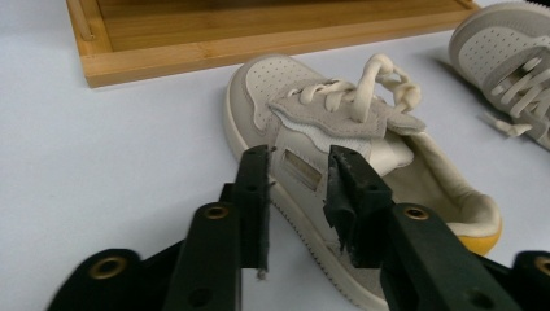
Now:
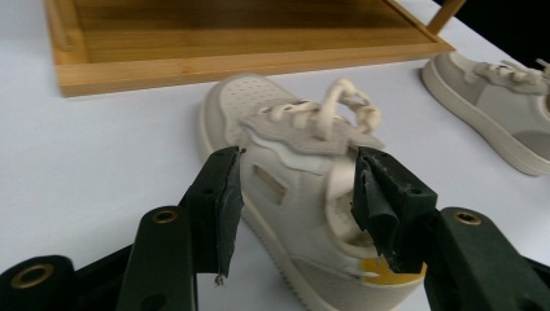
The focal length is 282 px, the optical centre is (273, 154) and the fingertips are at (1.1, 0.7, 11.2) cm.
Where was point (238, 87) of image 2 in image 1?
[263, 69]
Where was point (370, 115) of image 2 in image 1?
[409, 93]
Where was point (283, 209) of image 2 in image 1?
[318, 195]
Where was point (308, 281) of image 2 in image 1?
[344, 268]
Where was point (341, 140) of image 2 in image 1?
[379, 121]
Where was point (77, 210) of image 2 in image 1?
[112, 200]
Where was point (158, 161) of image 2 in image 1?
[187, 148]
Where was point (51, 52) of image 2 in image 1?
[75, 43]
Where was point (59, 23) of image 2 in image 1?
[80, 13]
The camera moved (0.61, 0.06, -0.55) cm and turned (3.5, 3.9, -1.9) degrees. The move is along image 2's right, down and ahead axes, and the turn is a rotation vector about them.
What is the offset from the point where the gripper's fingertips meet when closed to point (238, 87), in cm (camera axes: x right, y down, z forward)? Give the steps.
Match in image 1: (263, 69)
Lens distortion: small
Without the rotation = (263, 69) rotated by (-3.5, -3.9, 1.9) degrees = (247, 87)
Parallax in x = 247 - 238 = 9 px, too small to triangulate
Depth by eye ≈ 18.1 cm
Right of the camera = (x - centre x) * depth / focal length = (238 - 273) * 18.1 / 282 = -2.2 cm
Down from the camera = (y - centre y) * depth / focal length = (87 - 154) * 18.1 / 282 = -4.3 cm
From the fingertips = (right, down, depth) - fingertips = (-2.2, -4.3, 18.1) - (1.1, 0.7, 11.2) = (-3.3, -5.0, 6.9) cm
Between the fingers? no
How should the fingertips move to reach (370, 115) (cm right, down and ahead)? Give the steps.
Match in image 1: (409, 93)
Lens distortion: small, but there's too little parallax to triangulate reliably
Depth by eye ≈ 12.7 cm
Right of the camera = (x - centre x) * depth / focal length = (370 - 273) * 12.7 / 282 = 4.4 cm
Down from the camera = (y - centre y) * depth / focal length = (115 - 154) * 12.7 / 282 = -1.8 cm
From the fingertips = (right, down, depth) - fingertips = (4.4, -1.8, 12.7) - (1.1, 0.7, 11.2) = (3.3, -2.5, 1.5) cm
Between the fingers? no
